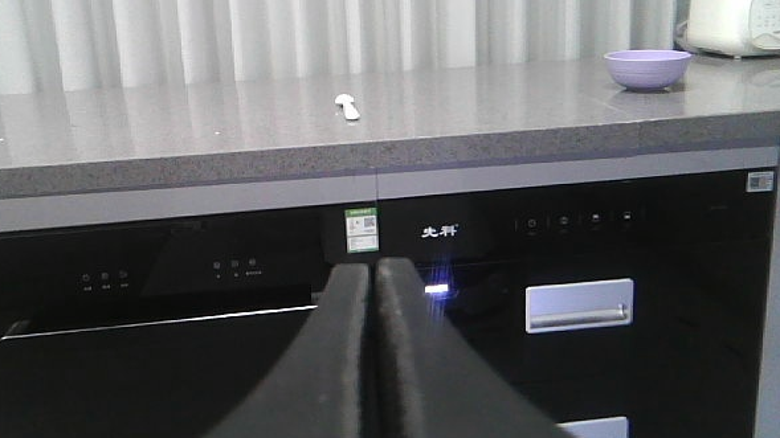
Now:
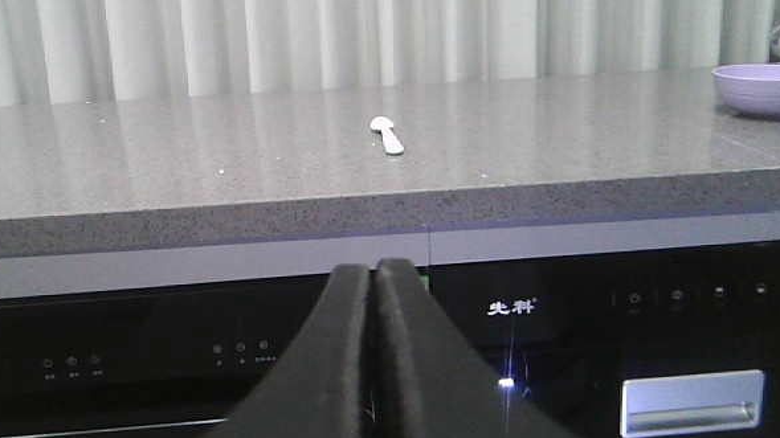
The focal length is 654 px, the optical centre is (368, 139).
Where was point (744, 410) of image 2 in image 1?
[621, 311]
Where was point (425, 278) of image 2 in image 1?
[374, 209]
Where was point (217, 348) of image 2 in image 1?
[216, 264]
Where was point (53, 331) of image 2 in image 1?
[92, 251]
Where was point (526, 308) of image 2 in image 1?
[450, 232]
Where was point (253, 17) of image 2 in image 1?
[238, 17]
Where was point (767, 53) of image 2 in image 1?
[671, 44]
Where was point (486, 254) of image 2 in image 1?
[419, 190]
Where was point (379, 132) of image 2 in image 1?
[341, 106]
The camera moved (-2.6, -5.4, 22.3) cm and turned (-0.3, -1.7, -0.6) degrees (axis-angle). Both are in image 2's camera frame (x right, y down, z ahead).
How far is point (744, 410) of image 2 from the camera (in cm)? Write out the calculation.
Same point in image 1: (621, 311)
Lens distortion: small
Without the rotation = (621, 311) rotated by (0.3, 1.7, 0.6) degrees = (641, 312)
Disparity in x = 641 - 744 = -103 px
Pixels from centre = 641 - 368 = 273 px
Depth = (focal length * move right - pixels from centre * move ahead) / disparity = (654 * (-2.6) - 273 * 22.3) / (-103) = (-1700.4 - 6087.9) / (-103) = -7788.3 / (-103) = 75.6 cm
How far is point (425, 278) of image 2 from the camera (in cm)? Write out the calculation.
Same point in image 1: (374, 209)
Lens distortion: small
Without the rotation = (374, 209) rotated by (0.3, 1.7, 0.6) degrees = (393, 206)
Disparity in y = 206 - 278 = -72 px
Pixels from centre = 206 - 139 = 67 px
Depth = (focal length * move down - pixels from centre * move ahead) / disparity = (654 * (-5.4) - 67 * 22.3) / (-72) = (-3531.6 - 1494.1) / (-72) = -5025.7 / (-72) = 69.8 cm
